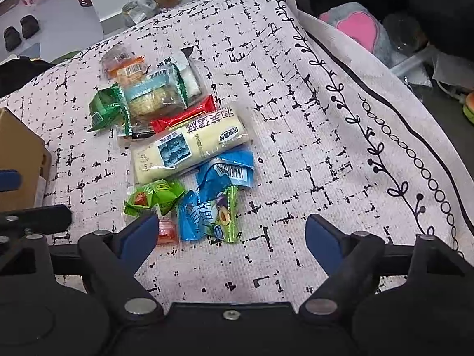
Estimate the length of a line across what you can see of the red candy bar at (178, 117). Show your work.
Actual size: about 7.2 cm
Edges: (153, 129), (213, 102)
Size in the image = sqrt((213 - 153)^2 + (129 - 102)^2) = 66 px
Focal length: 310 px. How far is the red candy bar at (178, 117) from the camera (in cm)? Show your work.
Depth = focal length * actual size / size in the image = 310 * 7.2 / 66 = 33.8 cm
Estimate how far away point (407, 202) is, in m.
0.229
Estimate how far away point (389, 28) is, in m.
0.364
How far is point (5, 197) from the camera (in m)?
0.252
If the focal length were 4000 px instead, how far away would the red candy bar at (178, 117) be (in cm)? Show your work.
Depth = focal length * actual size / size in the image = 4000 * 7.2 / 66 = 436.4 cm
